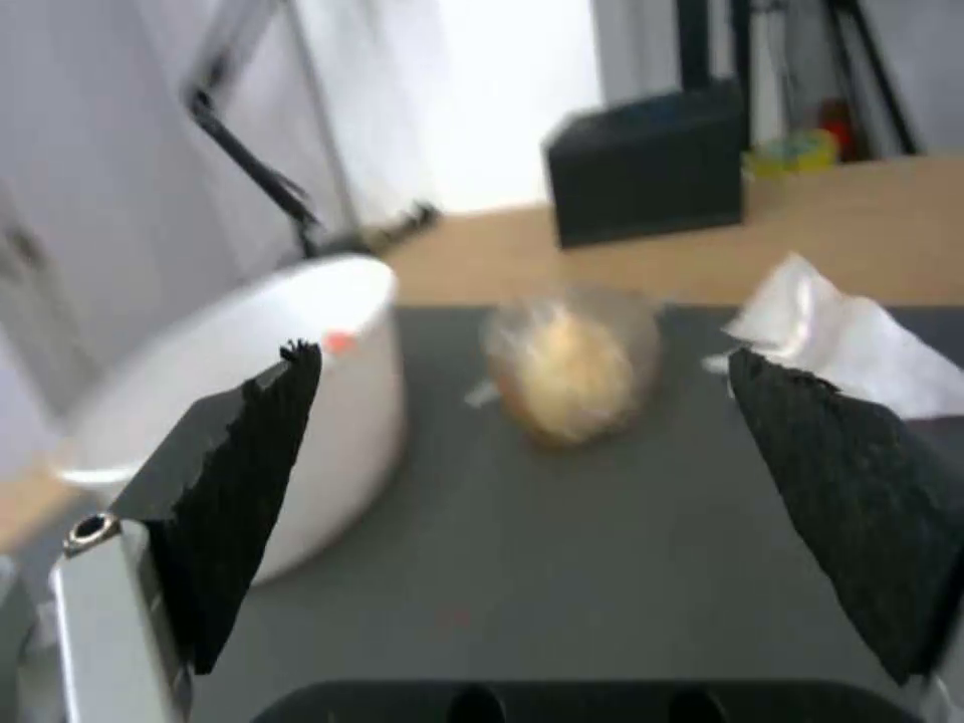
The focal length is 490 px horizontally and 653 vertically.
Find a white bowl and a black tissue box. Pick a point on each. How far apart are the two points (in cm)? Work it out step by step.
White bowl: at (346, 432), depth ~ 30.0 cm
Black tissue box: at (648, 166), depth ~ 51.1 cm
Offset across the image ~ 31.5 cm
Depth offset = 51.1 - 30.0 = 21.1 cm
Total distance = sqrt(offset across the image**2 + depth offset**2) = sqrt(31.5**2 + 21.1**2) = 37.9 cm
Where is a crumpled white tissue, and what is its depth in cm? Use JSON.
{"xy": [854, 341], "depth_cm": 27.8}
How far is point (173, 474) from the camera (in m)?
0.076
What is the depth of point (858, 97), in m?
2.210
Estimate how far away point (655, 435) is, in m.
0.303
